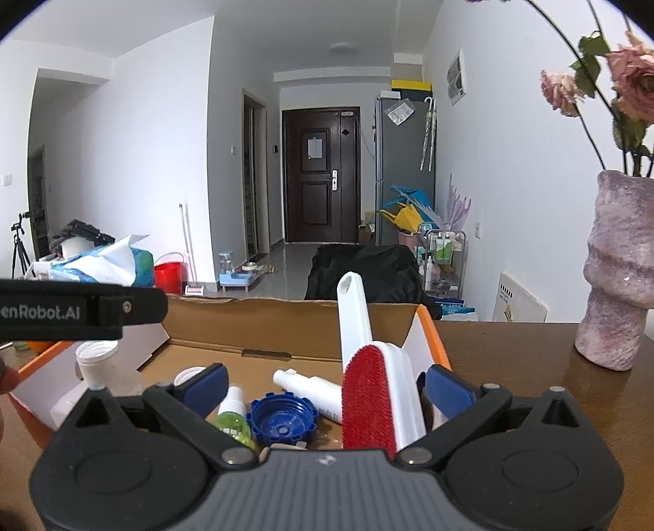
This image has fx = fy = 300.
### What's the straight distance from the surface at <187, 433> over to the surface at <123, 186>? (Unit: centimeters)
323

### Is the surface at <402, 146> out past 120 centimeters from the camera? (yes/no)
yes

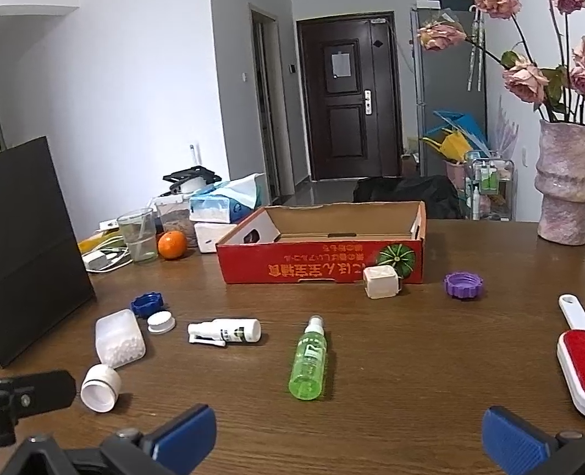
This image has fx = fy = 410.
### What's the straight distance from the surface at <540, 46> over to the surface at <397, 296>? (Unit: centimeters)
155

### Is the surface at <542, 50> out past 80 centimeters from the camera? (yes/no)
yes

